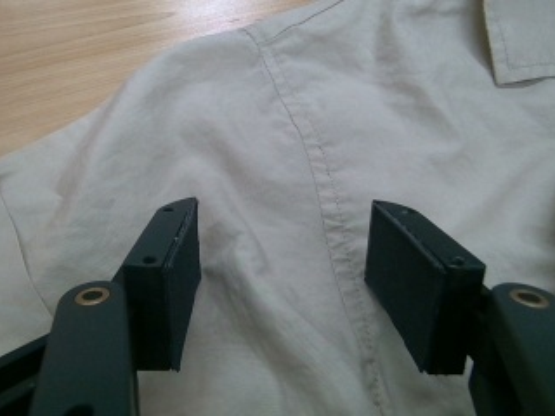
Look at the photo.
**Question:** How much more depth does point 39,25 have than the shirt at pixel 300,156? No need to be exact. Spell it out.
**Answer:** Three centimetres

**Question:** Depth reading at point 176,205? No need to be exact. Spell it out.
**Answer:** Nine centimetres

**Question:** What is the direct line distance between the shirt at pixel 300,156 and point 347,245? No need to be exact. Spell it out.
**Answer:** Four centimetres

